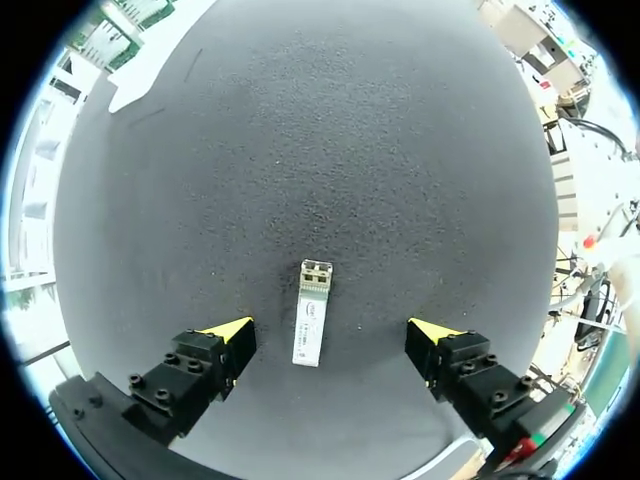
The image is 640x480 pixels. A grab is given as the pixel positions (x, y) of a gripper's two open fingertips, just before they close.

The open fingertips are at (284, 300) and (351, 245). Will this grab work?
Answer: No

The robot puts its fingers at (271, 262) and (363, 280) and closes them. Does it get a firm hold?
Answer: Yes

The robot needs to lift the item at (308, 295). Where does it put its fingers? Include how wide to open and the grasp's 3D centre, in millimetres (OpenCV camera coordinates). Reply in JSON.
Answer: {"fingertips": [[272, 270], [361, 281]], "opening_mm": 42, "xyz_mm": [-6, 15, 96]}

